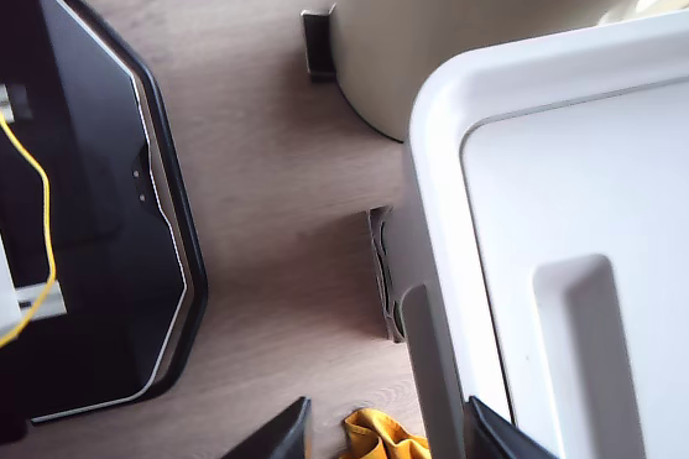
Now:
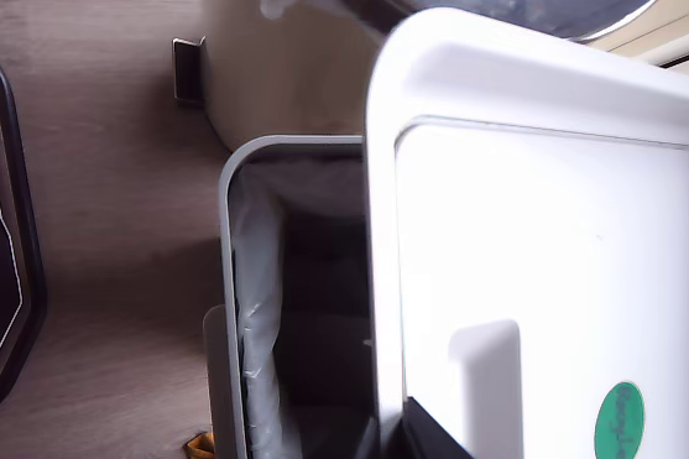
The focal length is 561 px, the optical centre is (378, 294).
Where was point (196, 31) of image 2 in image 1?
[324, 1]
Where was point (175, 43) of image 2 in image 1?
[303, 16]
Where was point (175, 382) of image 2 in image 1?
[328, 360]
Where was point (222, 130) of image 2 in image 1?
[356, 101]
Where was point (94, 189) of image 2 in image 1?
[240, 175]
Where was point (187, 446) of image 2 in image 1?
[344, 422]
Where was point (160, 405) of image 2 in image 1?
[316, 382]
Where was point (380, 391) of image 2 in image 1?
moved
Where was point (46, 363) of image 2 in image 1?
[211, 345]
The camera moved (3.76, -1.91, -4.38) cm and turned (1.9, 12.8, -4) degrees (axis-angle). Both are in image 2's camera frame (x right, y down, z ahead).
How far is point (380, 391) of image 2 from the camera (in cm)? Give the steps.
Match in image 1: it moved, so can't triangulate
Estimated depth ≈ 11.7 cm
